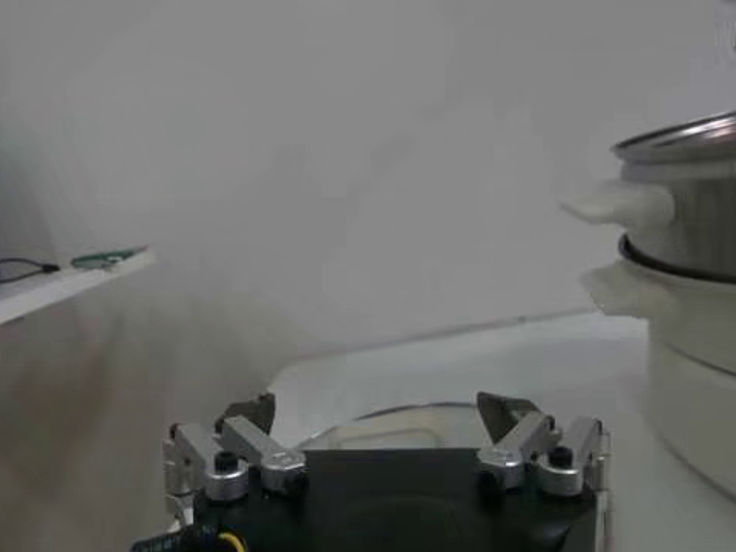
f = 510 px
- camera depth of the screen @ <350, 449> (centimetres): not found
- the spot at pixel <26, 69> camera range (centimetres): 71.2
- the cover @ <377, 434> → the spot at pixel <85, 299> length (centimetres): 63.0
- camera-to-spot at pixel <687, 299> distance (centimetres): 29.4
